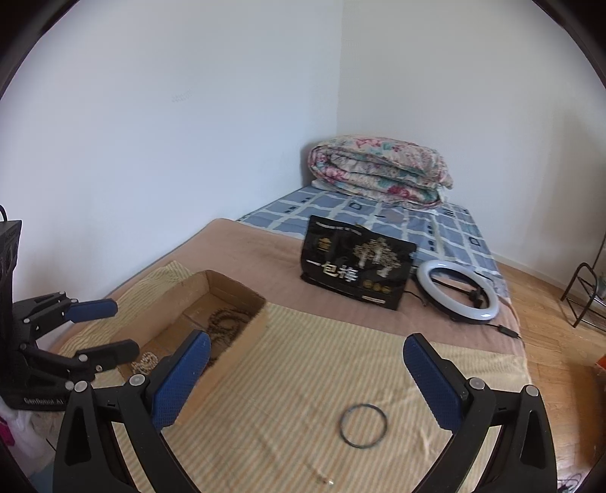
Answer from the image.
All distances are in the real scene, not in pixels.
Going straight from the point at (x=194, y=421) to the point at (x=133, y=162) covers 22.0 inches.
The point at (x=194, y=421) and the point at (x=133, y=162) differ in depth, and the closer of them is the point at (x=194, y=421).
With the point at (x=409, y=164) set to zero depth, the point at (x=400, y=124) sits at 12.1 inches.
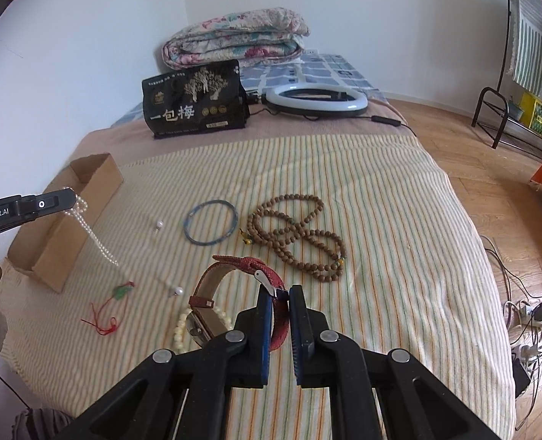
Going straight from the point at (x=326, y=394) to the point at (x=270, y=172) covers 11.4 inches.
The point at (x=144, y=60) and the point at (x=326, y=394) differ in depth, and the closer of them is the point at (x=326, y=394).
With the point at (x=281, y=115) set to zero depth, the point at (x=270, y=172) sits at -5.8 inches.
